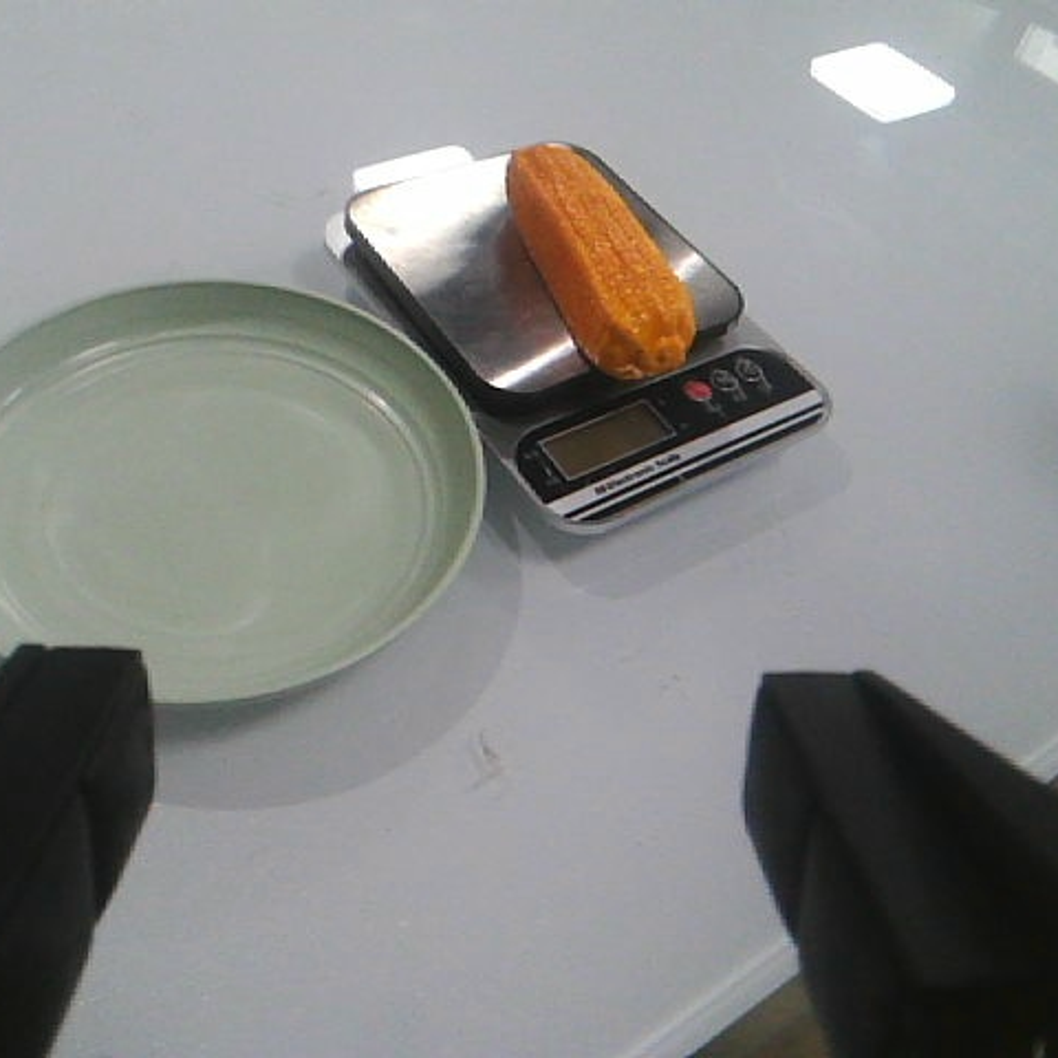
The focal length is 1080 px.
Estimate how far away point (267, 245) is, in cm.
51.7
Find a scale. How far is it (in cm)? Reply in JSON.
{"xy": [600, 446], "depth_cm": 42.0}
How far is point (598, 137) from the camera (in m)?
0.61
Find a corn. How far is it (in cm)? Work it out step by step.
Position in the image: (620, 296)
Edge pixels: (547, 286), (646, 232)
Span in the image = √((646 - 547)² + (286 - 232)²) = 113 px
Actual span ≈ 4.3 cm
Distance from the camera = focal length × actual span / span in the image = 1080 × 4.3 / 113 = 41.1 cm
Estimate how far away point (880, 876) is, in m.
0.08
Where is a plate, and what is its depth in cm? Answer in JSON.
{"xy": [223, 479], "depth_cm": 41.1}
